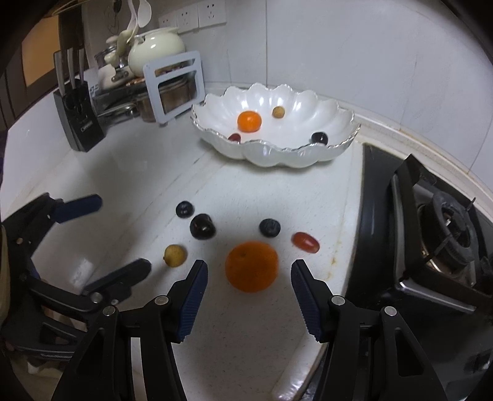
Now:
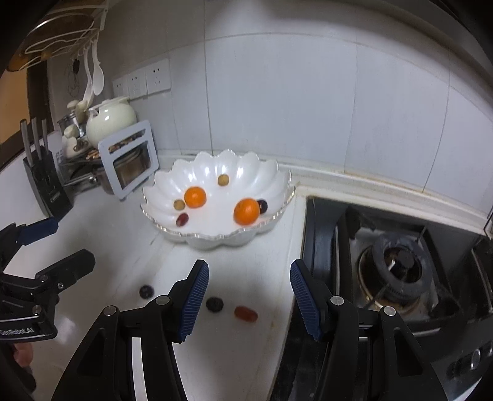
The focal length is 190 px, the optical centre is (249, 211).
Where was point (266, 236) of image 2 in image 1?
[326, 168]
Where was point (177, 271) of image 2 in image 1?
[223, 189]
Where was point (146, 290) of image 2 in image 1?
[185, 206]
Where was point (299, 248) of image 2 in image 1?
[358, 187]
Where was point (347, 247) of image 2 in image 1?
[410, 193]
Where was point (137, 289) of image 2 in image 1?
[174, 206]
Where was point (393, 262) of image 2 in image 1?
[448, 221]
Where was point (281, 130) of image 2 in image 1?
[343, 74]
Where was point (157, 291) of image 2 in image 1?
[197, 210]
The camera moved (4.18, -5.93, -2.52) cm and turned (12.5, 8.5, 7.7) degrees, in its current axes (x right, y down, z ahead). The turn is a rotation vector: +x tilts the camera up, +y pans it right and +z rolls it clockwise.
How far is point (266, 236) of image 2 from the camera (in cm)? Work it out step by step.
Same point in image 1: (326, 168)
Lens distortion: too large to triangulate
Depth by eye: about 32.5 cm
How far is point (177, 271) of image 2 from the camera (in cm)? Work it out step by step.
Same point in image 1: (223, 189)
Lens distortion: too large to triangulate
Depth by eye: about 26.8 cm
